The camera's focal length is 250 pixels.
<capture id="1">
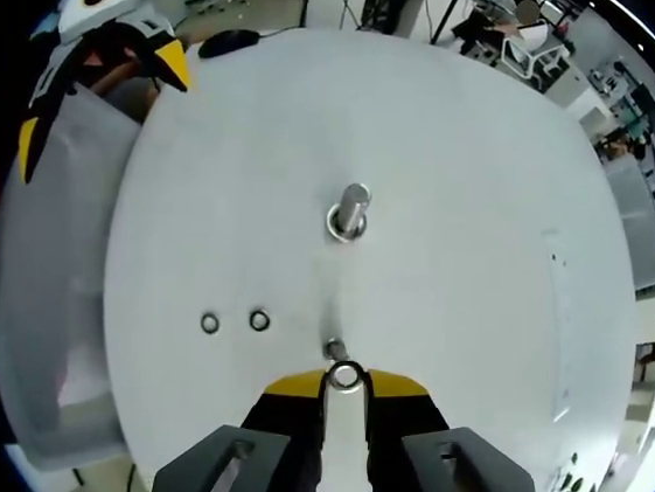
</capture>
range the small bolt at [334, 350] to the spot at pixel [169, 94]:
42.3 cm
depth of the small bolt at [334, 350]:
19.1 cm
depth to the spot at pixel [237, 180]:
23.4 cm
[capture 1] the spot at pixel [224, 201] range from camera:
22.7 cm
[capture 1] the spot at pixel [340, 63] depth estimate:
31.1 cm
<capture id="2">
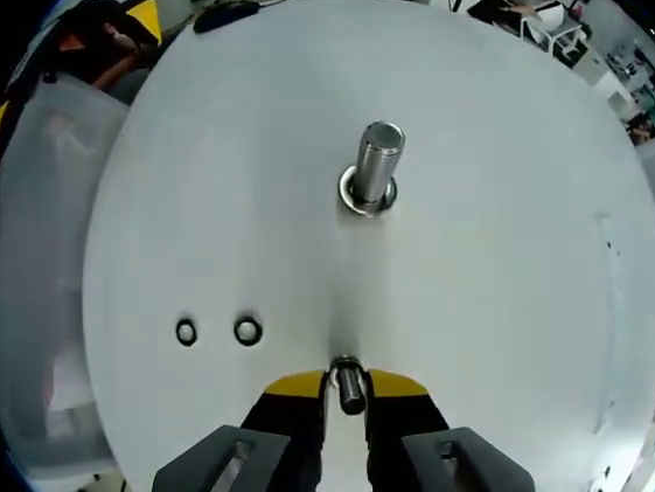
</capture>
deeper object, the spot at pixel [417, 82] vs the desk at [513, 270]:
the spot at pixel [417, 82]
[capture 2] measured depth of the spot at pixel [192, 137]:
17.9 cm
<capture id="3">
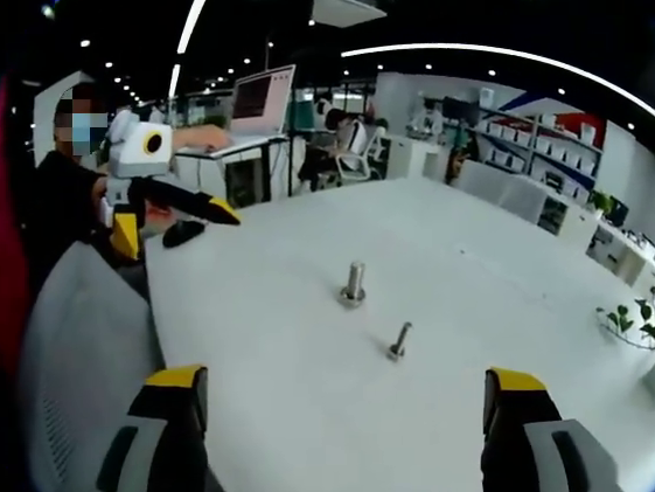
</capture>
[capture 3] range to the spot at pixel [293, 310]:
33.7 cm
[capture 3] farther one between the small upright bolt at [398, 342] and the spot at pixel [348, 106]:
the spot at pixel [348, 106]
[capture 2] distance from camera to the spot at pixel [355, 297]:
14.3 cm
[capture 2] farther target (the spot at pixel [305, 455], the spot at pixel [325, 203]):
the spot at pixel [325, 203]
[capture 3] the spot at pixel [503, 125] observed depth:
299.2 cm
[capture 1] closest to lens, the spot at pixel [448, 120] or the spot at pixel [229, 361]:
the spot at pixel [229, 361]
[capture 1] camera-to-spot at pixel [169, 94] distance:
27.6 cm
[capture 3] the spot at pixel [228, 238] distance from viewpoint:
50.8 cm
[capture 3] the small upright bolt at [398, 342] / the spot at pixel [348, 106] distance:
492.0 cm
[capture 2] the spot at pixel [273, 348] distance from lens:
13.6 cm
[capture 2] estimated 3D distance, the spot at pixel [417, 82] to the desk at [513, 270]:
19.1 cm
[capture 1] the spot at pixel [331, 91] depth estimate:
28.5 cm
